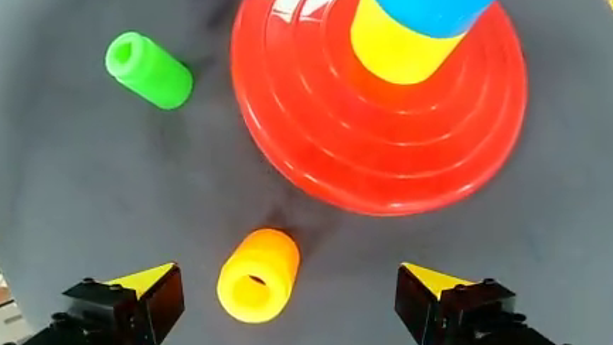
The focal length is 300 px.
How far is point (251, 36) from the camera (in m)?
0.136
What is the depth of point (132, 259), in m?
0.156
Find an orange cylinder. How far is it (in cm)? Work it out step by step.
Location: (258, 277)
Opposite edges: (224, 264), (293, 287)
Size in pixels = √((293 − 224)² + (287 − 264)²) = 73 px
Physical size ≈ 2.6 cm
Depth = focal length × physical size / size in pixels = 300 × 2.6 / 73 = 10.7 cm
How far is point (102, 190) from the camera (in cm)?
16.0
